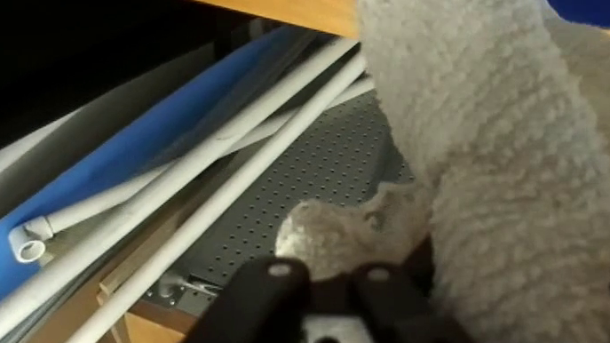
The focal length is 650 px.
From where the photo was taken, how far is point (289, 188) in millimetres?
1227

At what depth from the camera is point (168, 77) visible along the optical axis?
4.586 feet

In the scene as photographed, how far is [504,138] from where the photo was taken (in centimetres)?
13.0

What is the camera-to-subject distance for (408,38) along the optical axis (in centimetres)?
15.3

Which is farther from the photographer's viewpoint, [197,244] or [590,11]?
[197,244]

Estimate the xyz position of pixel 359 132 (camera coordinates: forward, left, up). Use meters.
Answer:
(1.316, -0.111, 0.079)

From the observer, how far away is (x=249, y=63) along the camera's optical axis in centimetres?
151.7

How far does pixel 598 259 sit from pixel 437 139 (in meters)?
0.043

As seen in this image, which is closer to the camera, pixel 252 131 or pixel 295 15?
pixel 295 15

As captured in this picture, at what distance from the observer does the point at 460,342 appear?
0.095 meters

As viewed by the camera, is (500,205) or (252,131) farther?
(252,131)

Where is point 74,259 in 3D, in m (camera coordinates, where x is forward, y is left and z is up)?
(0.872, 0.291, -0.112)

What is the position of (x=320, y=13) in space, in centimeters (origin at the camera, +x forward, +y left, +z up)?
(66.1, -1.7, 16.1)

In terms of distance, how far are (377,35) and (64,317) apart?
1.089 meters

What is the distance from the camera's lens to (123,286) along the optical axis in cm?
104.9

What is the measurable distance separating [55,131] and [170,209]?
23.6 centimetres

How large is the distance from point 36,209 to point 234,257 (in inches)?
13.26

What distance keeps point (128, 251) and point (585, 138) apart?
1122mm

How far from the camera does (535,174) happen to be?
0.412 feet

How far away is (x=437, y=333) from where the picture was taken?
0.320ft

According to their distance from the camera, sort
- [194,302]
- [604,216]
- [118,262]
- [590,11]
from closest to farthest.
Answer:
[604,216]
[590,11]
[194,302]
[118,262]

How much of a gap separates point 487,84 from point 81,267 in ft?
2.690

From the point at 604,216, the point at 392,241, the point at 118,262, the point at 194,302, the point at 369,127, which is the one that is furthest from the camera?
the point at 369,127
